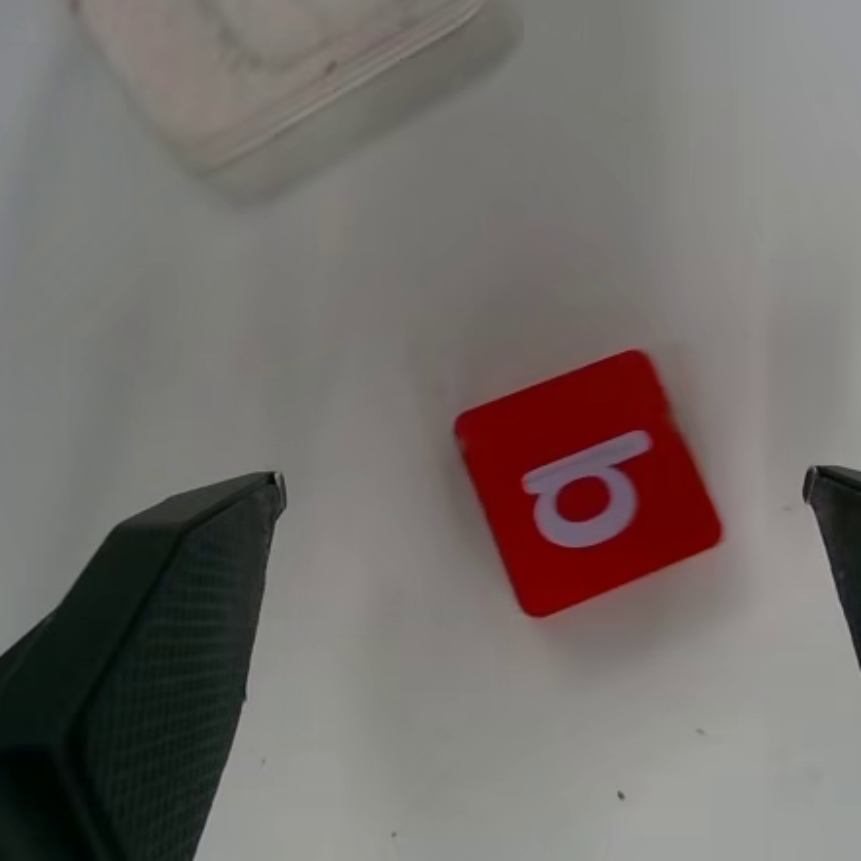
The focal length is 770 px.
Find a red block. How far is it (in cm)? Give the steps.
Position in the image: (591, 491)
Edge pixels: (547, 381), (628, 582)
Span in the image = sqrt((628 - 547)^2 + (582 - 381)^2) = 217 px
Actual span ≈ 3.2 cm
Depth = focal length * actual span / span in the image = 770 * 3.2 / 217 = 11.4 cm
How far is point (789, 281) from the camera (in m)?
0.13
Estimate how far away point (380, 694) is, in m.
0.12
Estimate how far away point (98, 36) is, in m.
0.13
